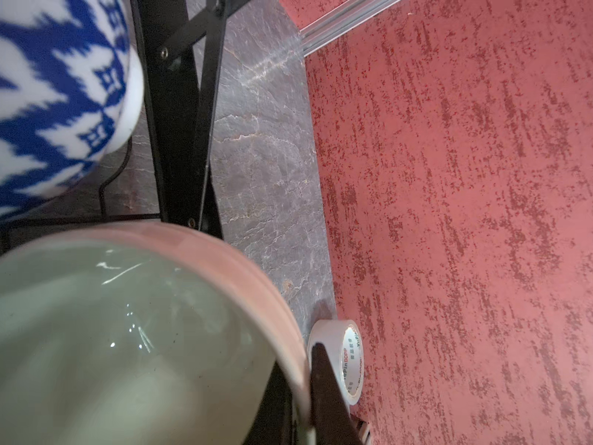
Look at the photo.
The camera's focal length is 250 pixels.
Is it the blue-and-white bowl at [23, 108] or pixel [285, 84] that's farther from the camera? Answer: Pixel [285, 84]
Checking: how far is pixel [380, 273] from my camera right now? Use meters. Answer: About 0.46 meters
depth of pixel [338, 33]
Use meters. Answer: About 0.52 meters
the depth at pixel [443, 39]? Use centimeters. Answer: About 42 centimeters
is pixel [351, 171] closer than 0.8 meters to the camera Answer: Yep
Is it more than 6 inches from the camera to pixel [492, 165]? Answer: Yep
